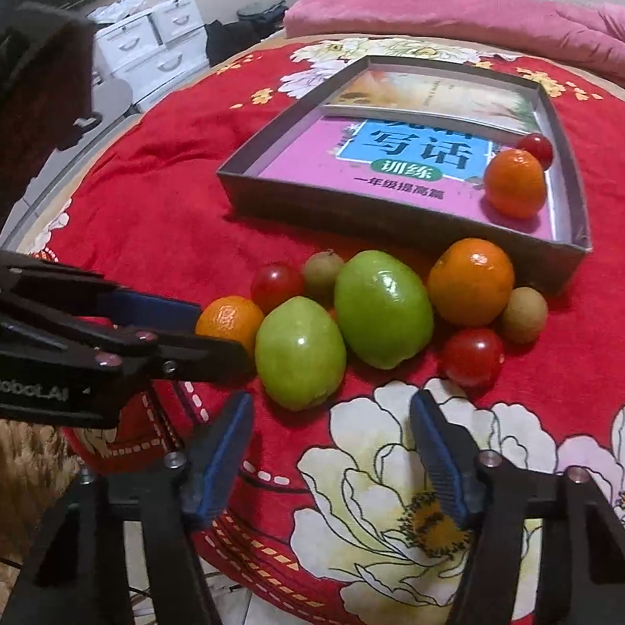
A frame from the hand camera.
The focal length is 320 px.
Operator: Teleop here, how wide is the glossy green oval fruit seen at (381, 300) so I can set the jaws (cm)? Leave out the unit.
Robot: 4.1
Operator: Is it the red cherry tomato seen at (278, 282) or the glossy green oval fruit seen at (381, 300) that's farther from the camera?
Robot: red cherry tomato
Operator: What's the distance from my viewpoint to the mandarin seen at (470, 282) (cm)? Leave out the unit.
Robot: 12.4
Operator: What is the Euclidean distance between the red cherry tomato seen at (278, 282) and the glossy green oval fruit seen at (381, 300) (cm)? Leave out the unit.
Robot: 5.4
